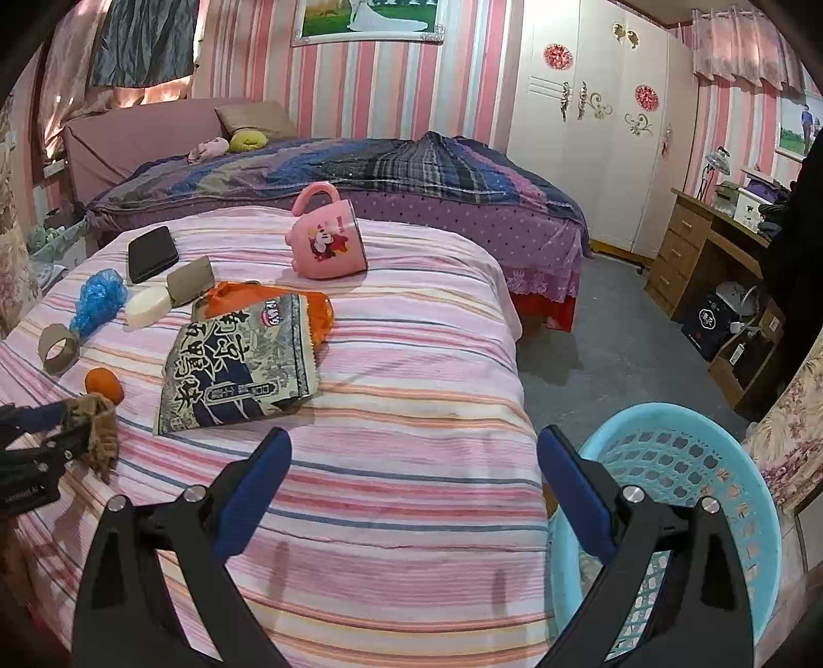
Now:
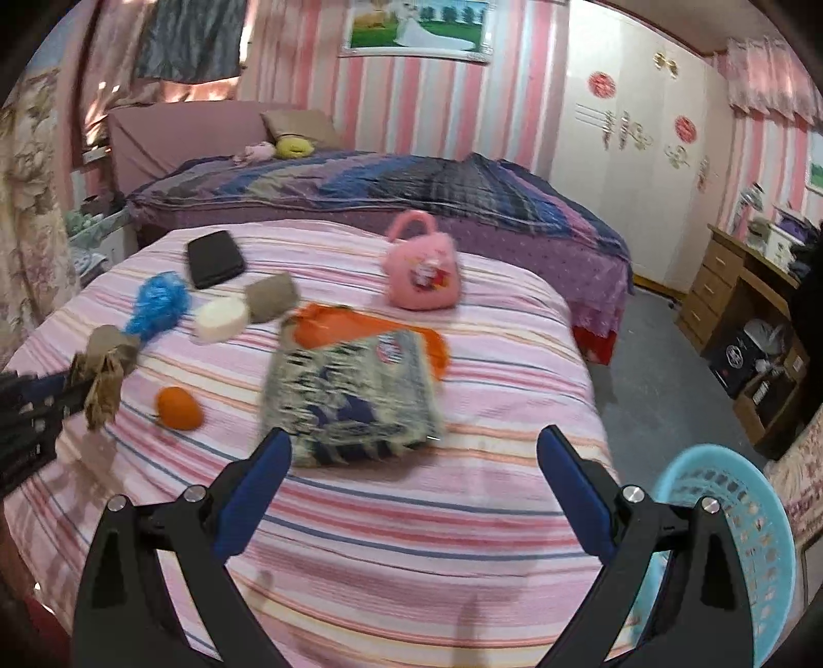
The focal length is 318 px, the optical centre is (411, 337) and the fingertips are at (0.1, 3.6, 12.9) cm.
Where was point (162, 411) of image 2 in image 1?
[88, 389]
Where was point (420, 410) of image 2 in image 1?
[293, 369]
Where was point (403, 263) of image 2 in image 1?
[305, 234]
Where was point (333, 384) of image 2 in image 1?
[219, 350]
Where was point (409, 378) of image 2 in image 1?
[287, 339]
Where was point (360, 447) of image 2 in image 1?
[232, 406]
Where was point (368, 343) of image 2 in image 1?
[253, 309]
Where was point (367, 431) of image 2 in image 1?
[240, 392]
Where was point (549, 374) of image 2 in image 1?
[451, 330]
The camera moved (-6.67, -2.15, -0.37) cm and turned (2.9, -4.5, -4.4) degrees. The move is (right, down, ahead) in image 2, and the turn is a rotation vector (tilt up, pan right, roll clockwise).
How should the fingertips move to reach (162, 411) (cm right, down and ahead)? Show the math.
Match in image 1: (88, 389)
Lens distortion: too large to triangulate
Estimated depth ≈ 16.4 cm
Right of the camera ≈ -17.1 cm
Down from the camera ≈ 5.1 cm
From the fingertips = (right, down, depth) - fingertips = (-17.1, 5.1, 16.4) - (0.1, 3.6, 12.9) = (-17.2, 1.5, 3.5) cm
Between the fingers? no
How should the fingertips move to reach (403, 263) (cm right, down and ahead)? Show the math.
Match in image 1: (305, 234)
Lens distortion: too large to triangulate
Estimated depth ≈ 29.9 cm
Right of the camera = (x - centre x) × depth / focal length = (403 - 411) × 29.9 / 318 = -0.8 cm
Down from the camera = (y - centre y) × depth / focal length = (263 - 337) × 29.9 / 318 = -7.0 cm
From the fingertips = (right, down, depth) - fingertips = (-0.8, -7.0, 29.9) - (0.1, 3.6, 12.9) = (-0.9, -10.6, 17.0) cm
Between the fingers? no
